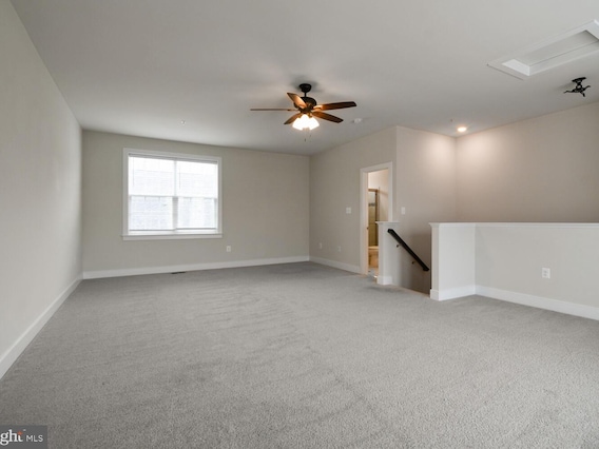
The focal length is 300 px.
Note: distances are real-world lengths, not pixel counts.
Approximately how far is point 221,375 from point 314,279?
3290 millimetres

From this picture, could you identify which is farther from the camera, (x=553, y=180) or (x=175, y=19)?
(x=553, y=180)

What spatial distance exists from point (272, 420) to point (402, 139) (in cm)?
471

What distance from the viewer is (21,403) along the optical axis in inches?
71.5

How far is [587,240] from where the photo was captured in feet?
10.5

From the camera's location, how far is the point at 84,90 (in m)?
3.82

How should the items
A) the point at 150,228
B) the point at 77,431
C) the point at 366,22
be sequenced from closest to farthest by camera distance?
the point at 77,431 → the point at 366,22 → the point at 150,228

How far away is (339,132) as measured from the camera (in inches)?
215

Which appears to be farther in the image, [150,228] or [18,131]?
[150,228]

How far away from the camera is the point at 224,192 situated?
264 inches

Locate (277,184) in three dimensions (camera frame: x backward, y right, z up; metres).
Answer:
(-7.31, -0.51, 0.96)

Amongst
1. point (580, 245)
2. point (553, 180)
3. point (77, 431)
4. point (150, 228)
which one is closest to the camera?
point (77, 431)

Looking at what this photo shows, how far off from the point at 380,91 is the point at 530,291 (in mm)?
3133

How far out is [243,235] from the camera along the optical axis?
6.94 meters

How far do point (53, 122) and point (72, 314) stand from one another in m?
2.19

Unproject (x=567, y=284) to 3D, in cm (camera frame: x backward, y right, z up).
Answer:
(-332, 310, -69)

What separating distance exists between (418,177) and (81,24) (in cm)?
482

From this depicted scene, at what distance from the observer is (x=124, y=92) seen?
3853mm

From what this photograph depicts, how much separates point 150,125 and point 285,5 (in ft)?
12.6

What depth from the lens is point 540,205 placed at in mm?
4483

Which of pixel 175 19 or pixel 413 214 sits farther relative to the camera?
pixel 413 214

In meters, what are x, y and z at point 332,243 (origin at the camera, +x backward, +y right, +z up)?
(-6.76, 0.77, -0.44)

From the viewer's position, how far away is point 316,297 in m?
4.08
